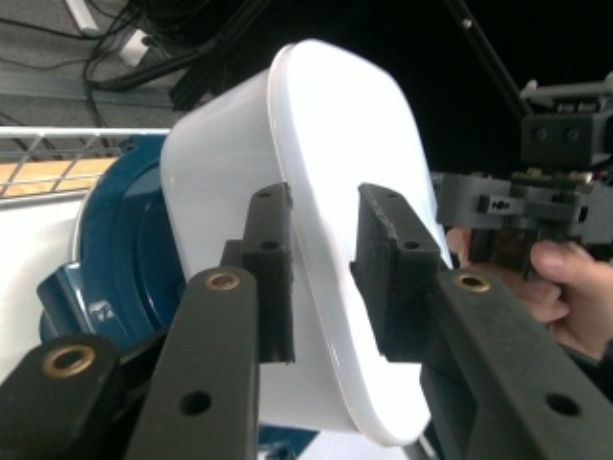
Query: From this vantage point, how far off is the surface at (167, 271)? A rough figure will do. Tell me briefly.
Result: It's 6 in away.
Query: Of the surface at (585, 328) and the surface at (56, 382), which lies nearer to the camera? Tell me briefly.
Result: The surface at (56, 382) is the nearer one.
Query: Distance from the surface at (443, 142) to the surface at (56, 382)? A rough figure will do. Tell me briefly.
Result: Straight line: 49 in.
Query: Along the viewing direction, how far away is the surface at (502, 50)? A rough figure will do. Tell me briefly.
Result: Somewhere near 41 in.
